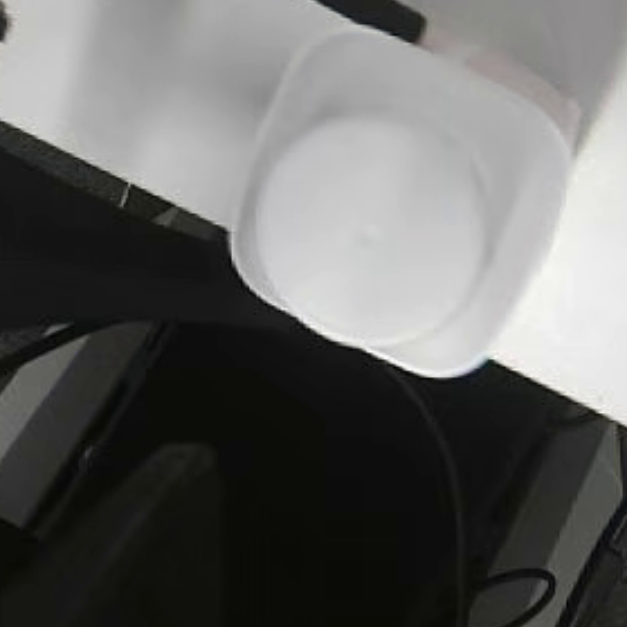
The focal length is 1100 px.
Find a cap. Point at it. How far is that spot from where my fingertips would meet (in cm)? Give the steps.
Where the fingertips would meet: at (464, 523), depth ≈ 12.1 cm
Cap: at (369, 234), depth ≈ 18.5 cm
Forward = object depth − fingertip depth = 18.5 − 12.1 = 6.4 cm
Right of the fingertips ≈ -1.6 cm
Down from the fingertips ≈ -3.5 cm
Straight-line distance = √(forward² + right² + down²) = √(6.4² + (-1.6)² + (-3.5)²) = 7.5 cm
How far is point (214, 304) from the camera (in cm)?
22.1
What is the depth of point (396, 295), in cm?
18.7
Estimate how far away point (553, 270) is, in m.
0.31
